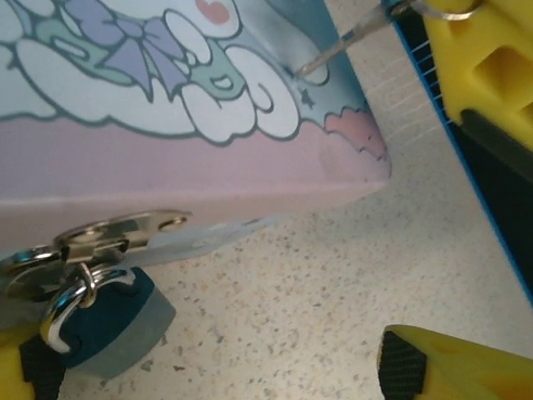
Is the key at (397, 7) leftward or rightward of the gripper?
right

Along the approach vector, what's the offset from the TCP to the key at (397, 7), in centimeters? No need to be exact. Spell it out.
two centimetres

Does the hand have to go higher or lower in its camera image to point at the key at (397, 7)?
up

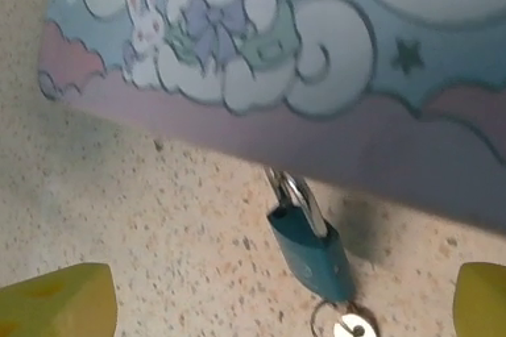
Is the key at (355, 335) leftward or rightward of the gripper?
right

Along the approach vector, what's the offset from the TCP to the key at (355, 335), in centimeters? No need to be exact. Spell it out.
four centimetres

Does the hand have to go higher or lower in its camera image to point at the key at (355, 335)?
down

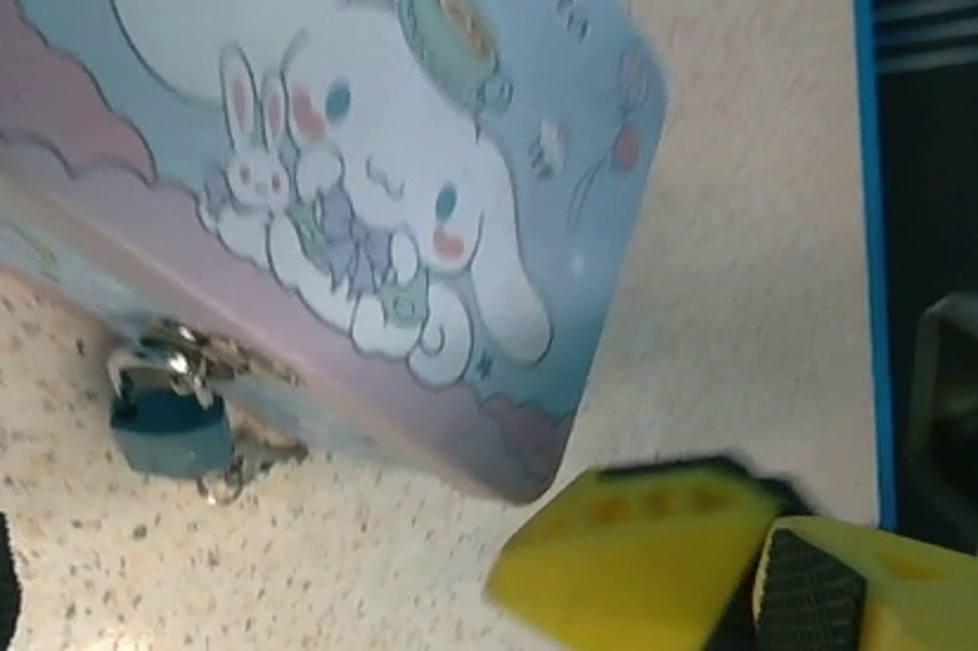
Is the tiny blue padlock leftward or rightward of the gripper?
left

Along the approach vector, what's the offset from the TCP to the pale blue cartoon tin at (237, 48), in centimeters? No need to be exact. Spell it out.
eight centimetres

Does the hand have to go higher or lower in its camera image to point at the pale blue cartoon tin?
up

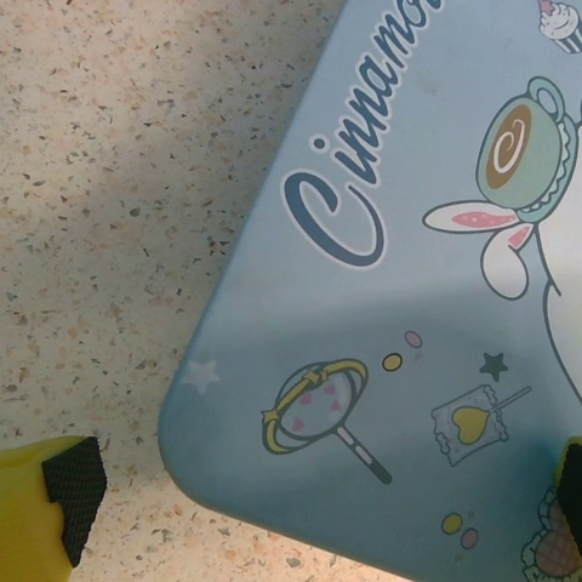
Is the pale blue cartoon tin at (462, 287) leftward or rightward of the gripper?
right

Along the approach vector, what's the offset from the TCP to the pale blue cartoon tin, in centimeters? No need to be exact. Spell it out.
two centimetres

Does the hand have to go higher or lower in its camera image to point at the pale blue cartoon tin?
up

